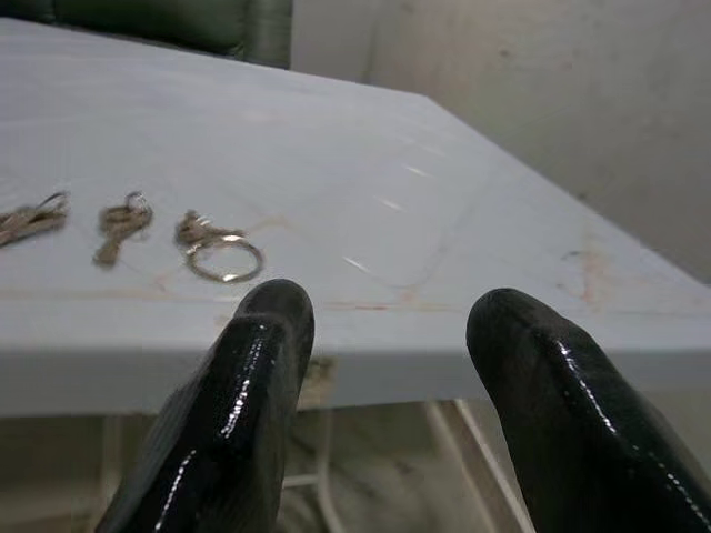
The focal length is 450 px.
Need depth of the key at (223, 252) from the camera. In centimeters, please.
The camera is 24.7 cm from the key at (223, 252).
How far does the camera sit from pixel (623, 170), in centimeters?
80.8 cm from the camera.
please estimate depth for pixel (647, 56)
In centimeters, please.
Depth: 79.3 cm.
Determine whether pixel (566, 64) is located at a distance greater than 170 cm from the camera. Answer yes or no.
No
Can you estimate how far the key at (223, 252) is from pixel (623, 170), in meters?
approx 0.809 m
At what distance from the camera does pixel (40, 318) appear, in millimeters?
176 mm, roughly.
